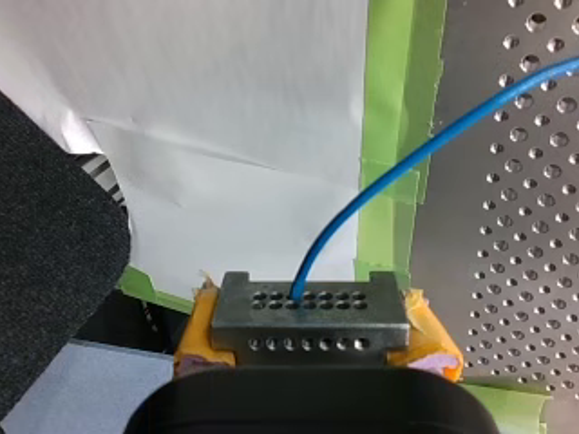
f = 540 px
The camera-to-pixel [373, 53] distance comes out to 301 mm.
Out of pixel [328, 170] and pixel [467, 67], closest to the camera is pixel [467, 67].
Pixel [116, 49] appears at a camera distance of 414 mm.
